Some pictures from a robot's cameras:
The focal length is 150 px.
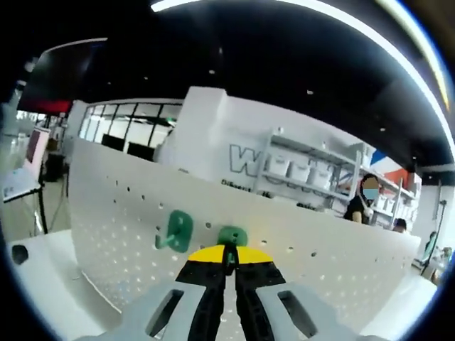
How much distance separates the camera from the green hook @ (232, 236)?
12 cm.
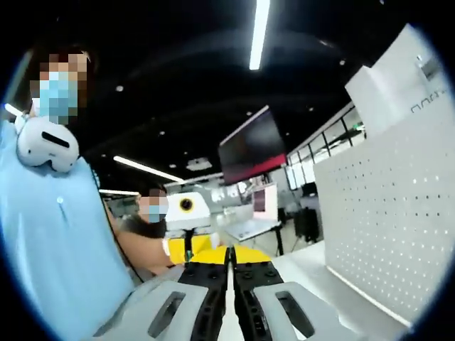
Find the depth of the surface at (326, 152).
390 cm.
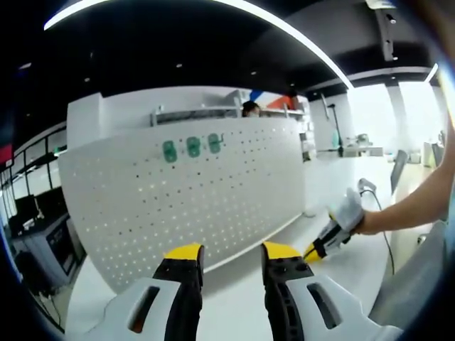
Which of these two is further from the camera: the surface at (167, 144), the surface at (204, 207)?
The surface at (204, 207).
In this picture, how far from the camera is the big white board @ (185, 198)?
31 cm.
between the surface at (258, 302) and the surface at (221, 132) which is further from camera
The surface at (221, 132).
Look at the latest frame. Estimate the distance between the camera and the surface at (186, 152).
31 cm.
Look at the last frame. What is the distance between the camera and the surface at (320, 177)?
96 cm.
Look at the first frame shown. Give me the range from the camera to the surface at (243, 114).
261 cm.
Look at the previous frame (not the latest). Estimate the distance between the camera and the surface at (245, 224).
101 cm.
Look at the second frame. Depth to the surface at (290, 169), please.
562 cm.
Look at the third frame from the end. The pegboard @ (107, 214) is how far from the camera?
15 cm.
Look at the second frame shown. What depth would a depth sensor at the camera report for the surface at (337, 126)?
320 cm.
